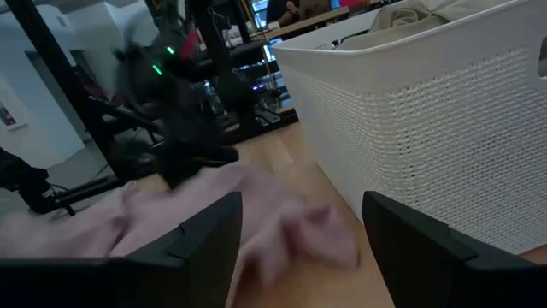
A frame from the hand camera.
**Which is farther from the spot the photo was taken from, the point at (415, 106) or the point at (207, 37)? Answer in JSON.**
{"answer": "point at (207, 37)"}

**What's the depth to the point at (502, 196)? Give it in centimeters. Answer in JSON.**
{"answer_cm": 20.9}

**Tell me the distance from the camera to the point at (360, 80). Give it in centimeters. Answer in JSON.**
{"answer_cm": 17.0}

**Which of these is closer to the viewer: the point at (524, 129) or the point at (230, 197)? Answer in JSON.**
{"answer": "point at (230, 197)"}

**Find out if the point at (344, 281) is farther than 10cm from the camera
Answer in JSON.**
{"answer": true}

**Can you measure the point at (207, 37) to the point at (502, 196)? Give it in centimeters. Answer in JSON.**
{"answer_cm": 62.4}

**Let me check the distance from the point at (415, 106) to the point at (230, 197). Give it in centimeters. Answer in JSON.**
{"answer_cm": 12.9}

